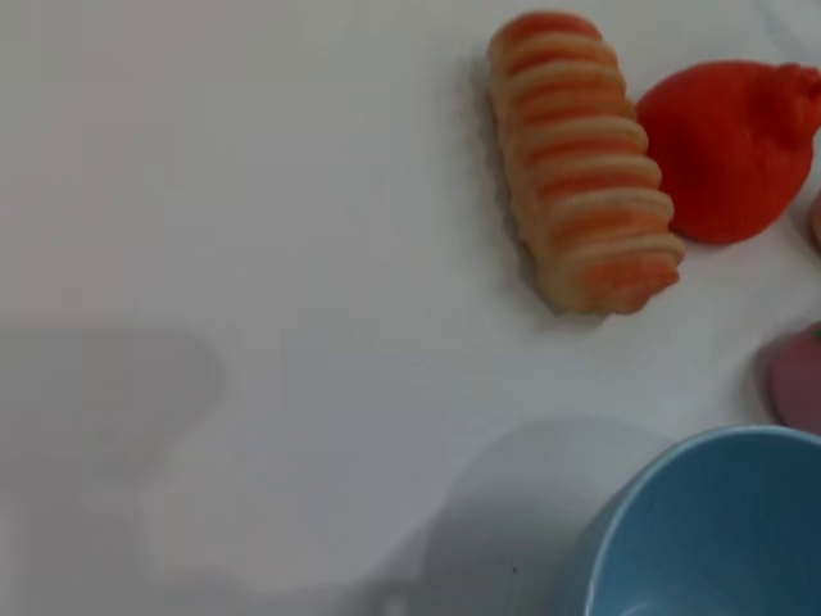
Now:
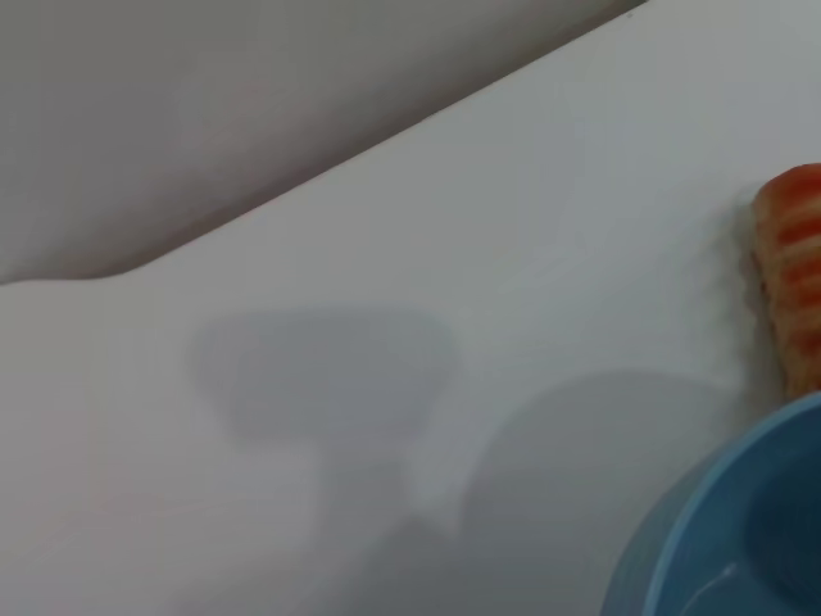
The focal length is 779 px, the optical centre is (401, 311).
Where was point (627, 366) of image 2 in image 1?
[373, 180]
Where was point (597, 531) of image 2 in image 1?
[338, 319]
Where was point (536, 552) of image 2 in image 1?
[278, 335]
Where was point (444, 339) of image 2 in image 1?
[189, 136]
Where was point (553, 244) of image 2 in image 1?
[306, 65]
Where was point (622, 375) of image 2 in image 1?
[368, 187]
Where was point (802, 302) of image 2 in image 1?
[526, 126]
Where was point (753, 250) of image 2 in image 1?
[487, 96]
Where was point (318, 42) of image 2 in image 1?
out of view
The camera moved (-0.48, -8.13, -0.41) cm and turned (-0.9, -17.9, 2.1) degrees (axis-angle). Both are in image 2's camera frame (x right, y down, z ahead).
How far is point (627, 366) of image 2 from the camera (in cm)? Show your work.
In image 1: (373, 180)
Lens distortion: small
Corrected for the turn = (373, 180) rotated by (0.9, 17.9, -2.1) degrees = (617, 159)
Shift in y = 159 - 366 = -207 px
Pixels from centre = 159 - 311 = -152 px
Depth = (focal length · move down - pixels from centre · move ahead) / shift = (779 · (-8.13) - (-152) · (-0.41)) / (-207) = (-6333.27 - 62.32) / (-207) = -6395.59 / (-207) = 30.9 cm
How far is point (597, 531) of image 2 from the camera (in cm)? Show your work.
In image 1: (338, 319)
Lens distortion: small
Corrected for the turn = (338, 319) rotated by (0.9, 17.9, -2.1) degrees = (585, 304)
Shift in y = 304 - 531 = -227 px
Pixels from centre = 304 - 311 = -7 px
Depth = (focal length · move down - pixels from centre · move ahead) / shift = (779 · (-8.13) - (-7) · (-0.41)) / (-227) = (-6333.27 - 2.87) / (-227) = -6336.14 / (-227) = 27.9 cm
